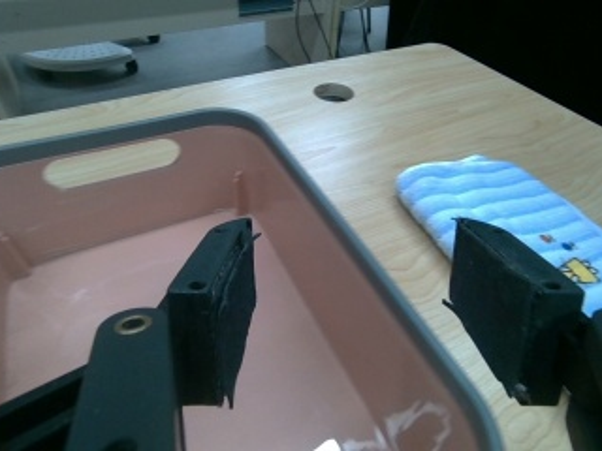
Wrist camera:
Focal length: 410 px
Taking depth into account, what's the distance between pixel (311, 367) and pixel (147, 431)? I need it in cm. Return JSON.
Answer:
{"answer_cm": 20.4}
Let me know the depth of the towel at (514, 198). I need it in cm. Return JSON.
Answer:
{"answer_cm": 33.6}
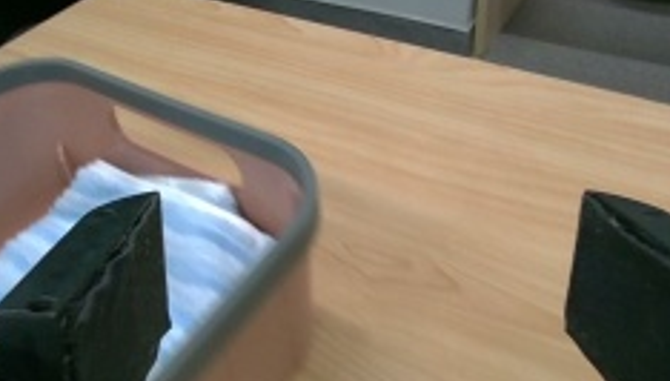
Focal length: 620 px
Taking depth into account, what's the distance between pixel (399, 224) and pixel (241, 328)? I need it in cm. Return JSON.
Answer:
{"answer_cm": 14.6}
Let me know the depth of the towel at (207, 250). I need it in cm. Return JSON.
Answer:
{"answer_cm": 25.3}
